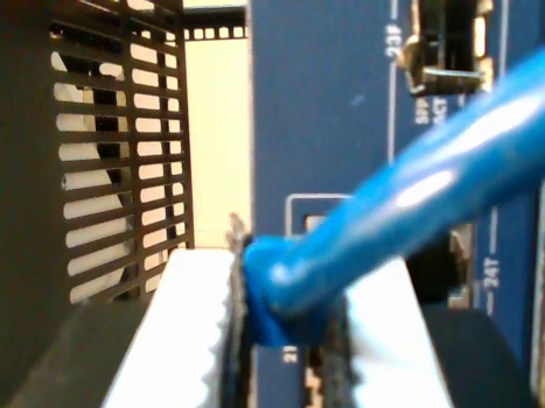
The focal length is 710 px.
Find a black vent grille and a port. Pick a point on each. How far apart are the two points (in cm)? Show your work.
Black vent grille: pixel (119, 55), depth ≈ 40.9 cm
Port: pixel (444, 57), depth ≈ 10.5 cm
Gap in the image plane ≈ 15.8 cm
Depth gap = 40.9 − 10.5 = 30.4 cm
Total distance = √(gap in the image plane² + depth gap²) = √(15.8² + 30.4²) = 34.3 cm
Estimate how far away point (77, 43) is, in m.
0.361
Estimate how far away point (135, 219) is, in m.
0.439
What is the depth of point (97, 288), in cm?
39.3
